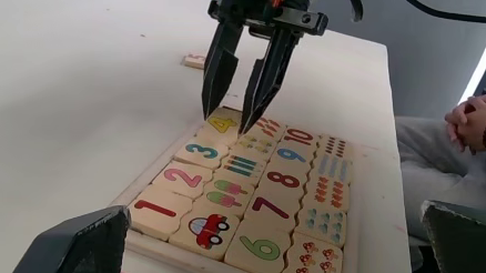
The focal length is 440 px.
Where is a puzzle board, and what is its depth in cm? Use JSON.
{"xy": [254, 212], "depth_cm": 24.3}
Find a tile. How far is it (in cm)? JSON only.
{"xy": [159, 209], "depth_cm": 22.6}
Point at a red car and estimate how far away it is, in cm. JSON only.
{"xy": [208, 229], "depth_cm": 22.2}
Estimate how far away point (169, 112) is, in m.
0.332
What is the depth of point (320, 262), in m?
0.219
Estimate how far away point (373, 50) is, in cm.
80.6
